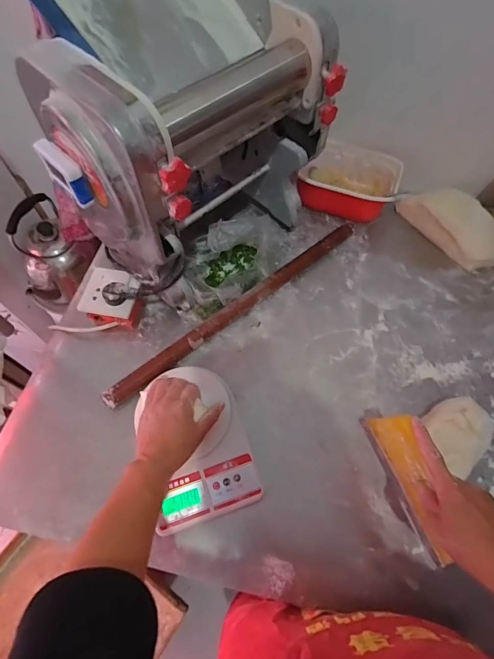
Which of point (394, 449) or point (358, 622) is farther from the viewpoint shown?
point (394, 449)

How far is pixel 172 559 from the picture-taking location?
0.47 m

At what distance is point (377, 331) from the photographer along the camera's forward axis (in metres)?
0.63

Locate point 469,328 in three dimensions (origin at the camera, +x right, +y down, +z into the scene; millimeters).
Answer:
(404, -2, 648)

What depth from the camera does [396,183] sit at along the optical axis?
0.70 meters

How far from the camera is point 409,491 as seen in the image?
0.48 meters

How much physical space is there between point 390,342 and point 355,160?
417mm

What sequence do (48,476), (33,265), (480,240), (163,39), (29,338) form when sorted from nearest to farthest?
(163,39) < (48,476) < (480,240) < (33,265) < (29,338)

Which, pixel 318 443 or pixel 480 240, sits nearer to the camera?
pixel 318 443

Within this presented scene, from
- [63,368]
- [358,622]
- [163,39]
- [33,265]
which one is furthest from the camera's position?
[33,265]

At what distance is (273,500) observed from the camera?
50.1 centimetres

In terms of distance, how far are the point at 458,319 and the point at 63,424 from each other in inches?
27.54

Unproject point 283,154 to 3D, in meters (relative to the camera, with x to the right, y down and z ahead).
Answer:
(0.062, -0.299, 0.608)

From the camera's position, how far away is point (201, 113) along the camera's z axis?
0.40 meters

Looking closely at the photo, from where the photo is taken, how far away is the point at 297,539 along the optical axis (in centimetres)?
48.5

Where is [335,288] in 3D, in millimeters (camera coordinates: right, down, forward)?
(167, -77, 674)

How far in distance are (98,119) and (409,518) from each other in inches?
24.15

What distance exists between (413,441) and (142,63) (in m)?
0.57

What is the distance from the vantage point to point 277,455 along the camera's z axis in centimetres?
53.1

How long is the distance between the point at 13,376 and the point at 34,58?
1.903 feet

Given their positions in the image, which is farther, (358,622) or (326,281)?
(326,281)

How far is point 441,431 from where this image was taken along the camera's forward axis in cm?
51.2

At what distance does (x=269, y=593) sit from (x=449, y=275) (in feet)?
2.06
